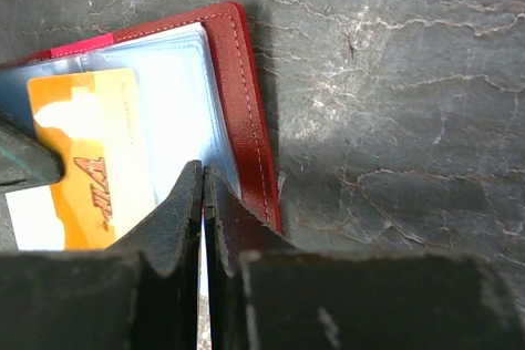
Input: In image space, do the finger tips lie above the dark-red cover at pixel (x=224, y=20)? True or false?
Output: False.
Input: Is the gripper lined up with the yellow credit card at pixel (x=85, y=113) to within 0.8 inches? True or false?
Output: False
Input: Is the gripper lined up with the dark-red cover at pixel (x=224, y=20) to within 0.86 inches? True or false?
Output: False
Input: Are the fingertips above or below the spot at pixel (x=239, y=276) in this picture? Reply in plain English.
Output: In the picture, the fingertips are above the spot at pixel (x=239, y=276).
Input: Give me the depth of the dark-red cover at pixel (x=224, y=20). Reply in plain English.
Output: The camera sees the dark-red cover at pixel (x=224, y=20) at a depth of 5.5 inches.
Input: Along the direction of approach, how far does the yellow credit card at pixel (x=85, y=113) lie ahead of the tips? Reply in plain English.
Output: Measured along the approach axis, the fingertips are short of the yellow credit card at pixel (x=85, y=113) by 1.2 inches.
